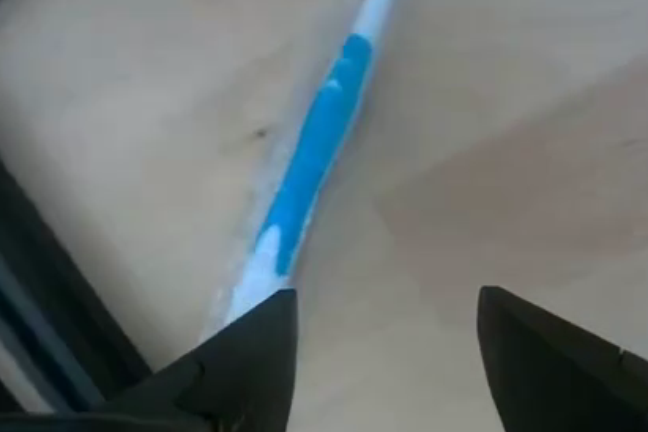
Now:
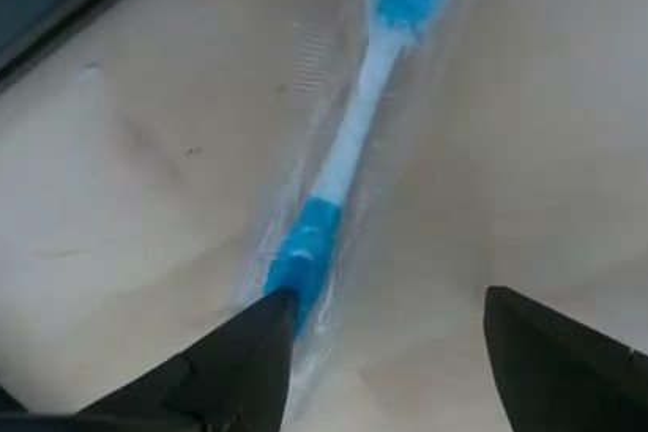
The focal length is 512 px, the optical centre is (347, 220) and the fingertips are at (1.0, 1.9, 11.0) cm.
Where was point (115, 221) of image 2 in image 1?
[175, 47]
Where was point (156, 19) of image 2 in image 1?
out of view
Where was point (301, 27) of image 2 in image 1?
out of view
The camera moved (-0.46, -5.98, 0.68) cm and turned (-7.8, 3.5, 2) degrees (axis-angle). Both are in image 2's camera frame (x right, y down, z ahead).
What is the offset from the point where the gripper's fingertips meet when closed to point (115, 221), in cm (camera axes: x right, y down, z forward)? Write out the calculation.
Same point in image 1: (175, 47)
Lens distortion: small
Corrected for the turn = (175, 47) rotated by (7.8, -3.5, -2) degrees = (120, -33)
Shift in y = -33 - 221 = -254 px
Pixels from centre = -33 - 220 = -253 px
Depth = (focal length × move down - pixels from centre × move ahead) / shift = (512 × (-5.98) - (-253) × 0.68) / (-254) = (-3061.76 - (-172.04)) / (-254) = -2889.72 / (-254) = 11.4 cm
Right of the camera = (x - centre x) × depth / focal length = (115 - 347) × 11.4 / 512 = -5.2 cm
Down from the camera = (y - centre y) × depth / focal length = (221 - 220) × 11.4 / 512 = 0.0 cm
Offset = (right, down, depth) - fingertips = (-5.2, 0.0, 11.4) - (1.0, 1.9, 11.0) = (-6.2, -1.9, 0.4) cm
Between the fingers? no
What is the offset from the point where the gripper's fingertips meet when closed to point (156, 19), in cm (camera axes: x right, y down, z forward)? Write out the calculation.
Same point in image 1: out of view, so can't triangulate
Depth ≈ 9.2 cm
Right of the camera = (x - centre x) × depth / focal length = (156 - 347) × 9.2 / 512 = -3.4 cm
Down from the camera = (y - centre y) × depth / focal length = (19 - 220) × 9.2 / 512 = -3.6 cm
Offset = (right, down, depth) - fingertips = (-3.4, -3.6, 9.2) - (1.0, 1.9, 11.0) = (-4.4, -5.5, -1.8) cm
Between the fingers? no
